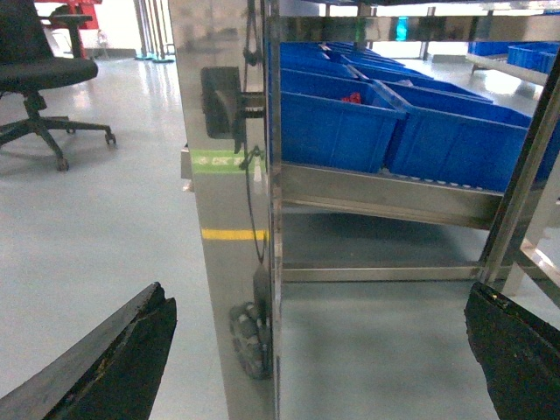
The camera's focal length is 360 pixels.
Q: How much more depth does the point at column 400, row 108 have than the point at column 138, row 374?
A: About 743 mm.
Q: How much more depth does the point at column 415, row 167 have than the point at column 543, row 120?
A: About 171 mm.
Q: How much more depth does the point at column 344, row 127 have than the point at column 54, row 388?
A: About 754 mm.
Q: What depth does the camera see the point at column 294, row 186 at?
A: About 847 mm.
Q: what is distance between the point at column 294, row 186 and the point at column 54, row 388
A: About 794 mm.
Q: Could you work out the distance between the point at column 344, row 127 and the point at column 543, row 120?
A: About 406 mm.
